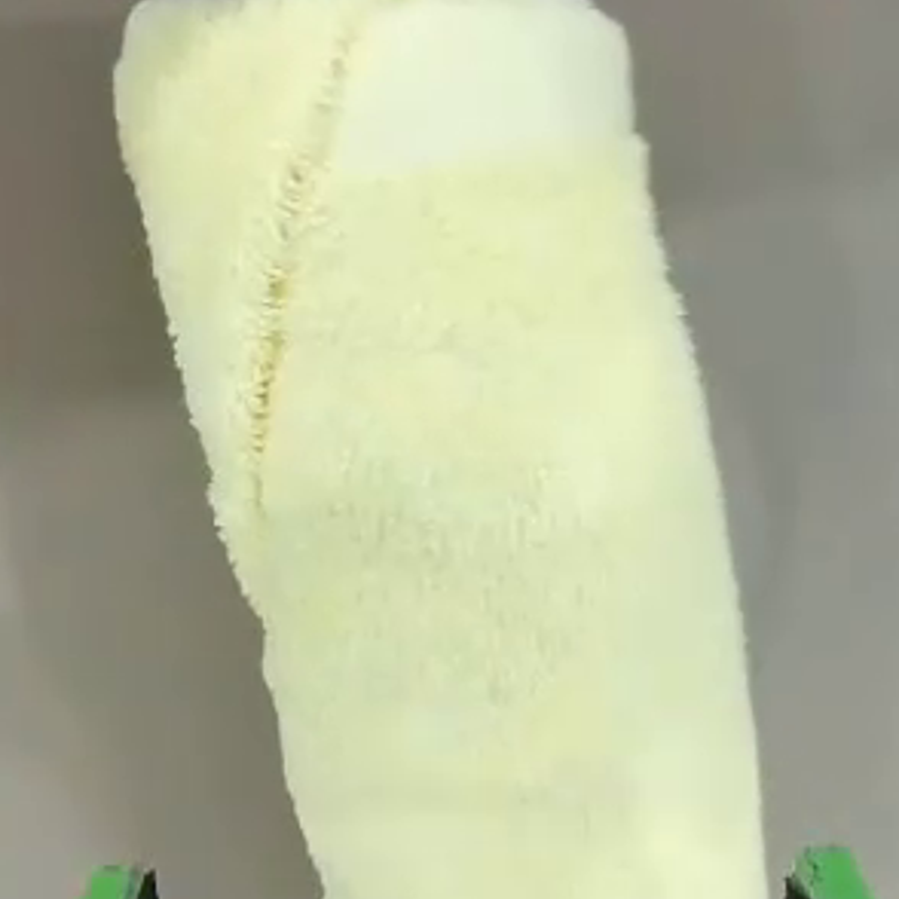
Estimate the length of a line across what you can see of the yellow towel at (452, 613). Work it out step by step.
Real size ≈ 7.0 cm
Opposite edges: (263, 655), (729, 552)
Apparent size = √((729 - 263)² + (655 - 552)²) = 477 px
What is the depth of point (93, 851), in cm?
20.7
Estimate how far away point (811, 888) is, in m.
0.126
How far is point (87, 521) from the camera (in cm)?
19.6
